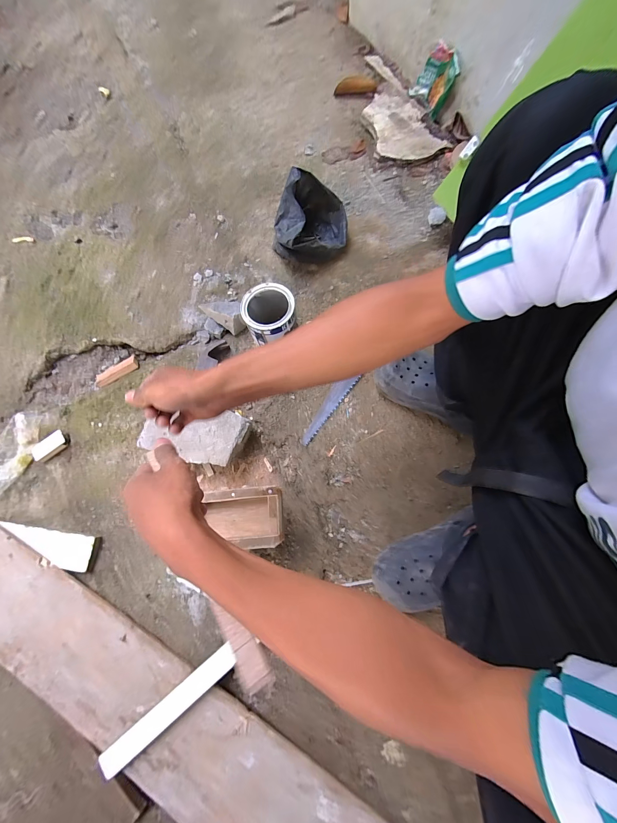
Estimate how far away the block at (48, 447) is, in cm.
67.0
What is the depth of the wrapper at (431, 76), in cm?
82.6
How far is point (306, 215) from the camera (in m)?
0.655
